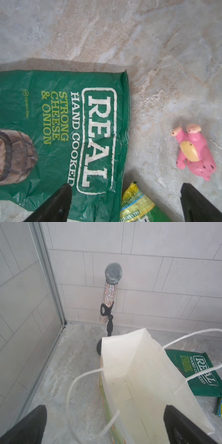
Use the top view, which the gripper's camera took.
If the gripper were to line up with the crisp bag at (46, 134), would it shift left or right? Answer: left
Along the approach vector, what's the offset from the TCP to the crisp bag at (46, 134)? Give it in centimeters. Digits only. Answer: 9.4
